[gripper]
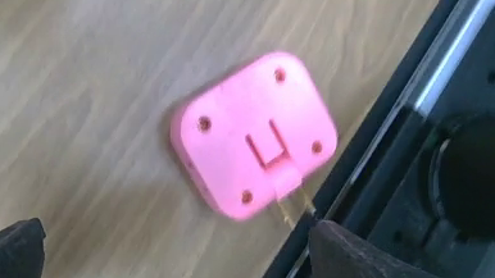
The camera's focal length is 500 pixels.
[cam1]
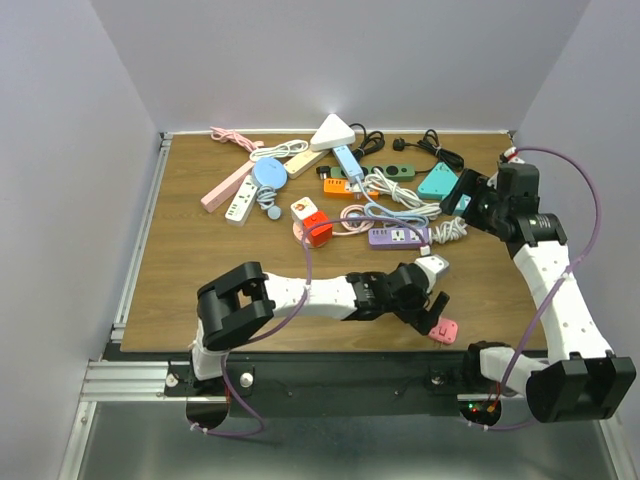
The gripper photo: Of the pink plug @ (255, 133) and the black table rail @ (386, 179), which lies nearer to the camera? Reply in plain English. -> The pink plug, by the look of it.
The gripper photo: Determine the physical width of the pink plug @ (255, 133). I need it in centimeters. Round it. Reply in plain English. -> About 7 cm across.
